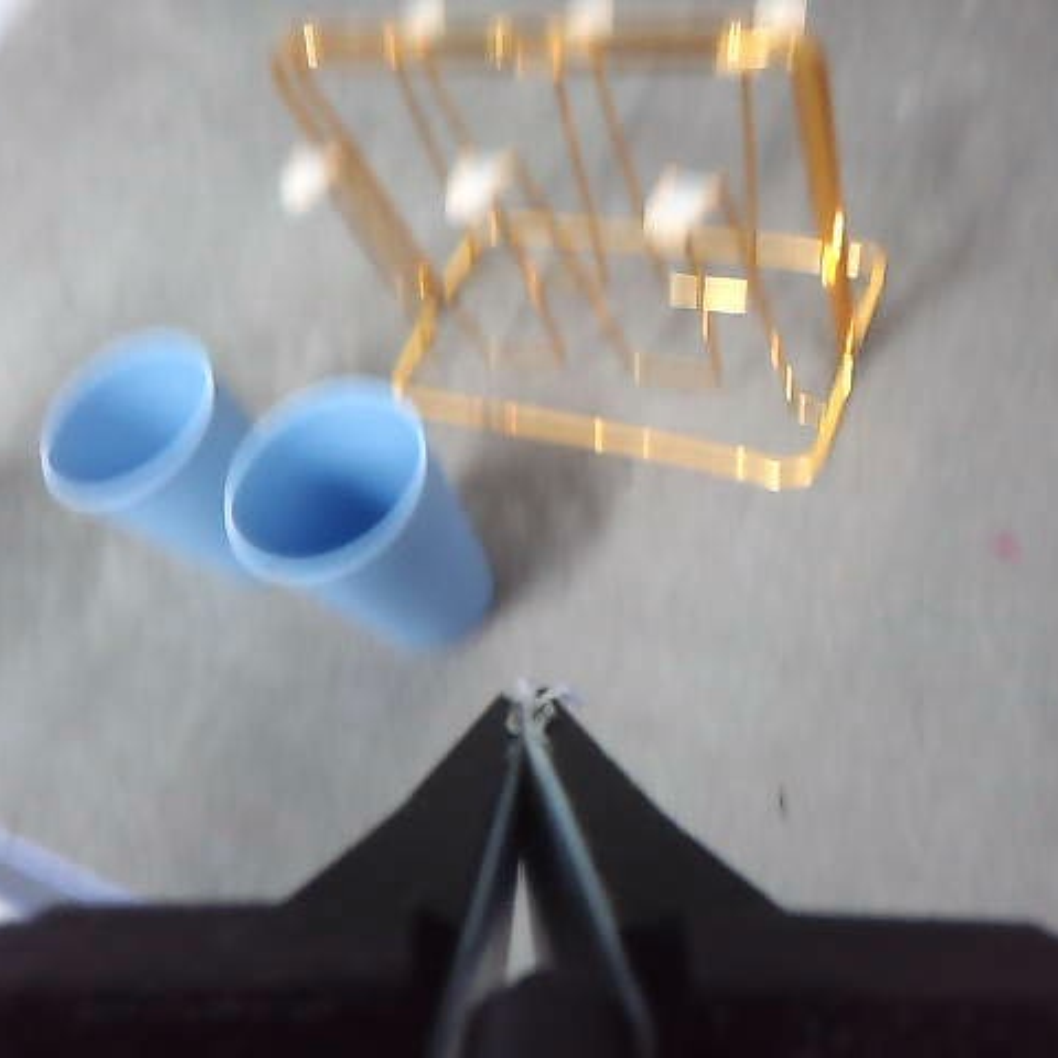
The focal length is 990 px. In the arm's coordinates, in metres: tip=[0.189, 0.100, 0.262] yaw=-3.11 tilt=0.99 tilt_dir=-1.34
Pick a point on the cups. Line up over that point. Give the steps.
Cups: pixel (142, 444)
Where the gripper would land: (746, 1001)
Offset right in the image ≈ -0.249 m
Offset up in the image ≈ 0.239 m
Image right, in the arm's axes = (cos(yaw), sin(yaw)) = (cos(-3.11), sin(-3.11)) = (-1.000, -0.032)
Image up, in the arm's axes = (-sin(yaw), cos(yaw)) = (0.032, -1.000)
Move = offset right * image right + offset up * image up = -0.249 * (-1.000, -0.032) + 0.239 * (0.032, -1.000) = (0.257, -0.231) m
Target = tip + move = (0.189, 0.100) + (0.257, -0.231) = (0.446, -0.131) m
Length of the move = sqrt(0.257^2 + (-0.231)^2) = 0.346 m
Lined up already (within 0.02 m)? 0.346 >= 0.02, so no
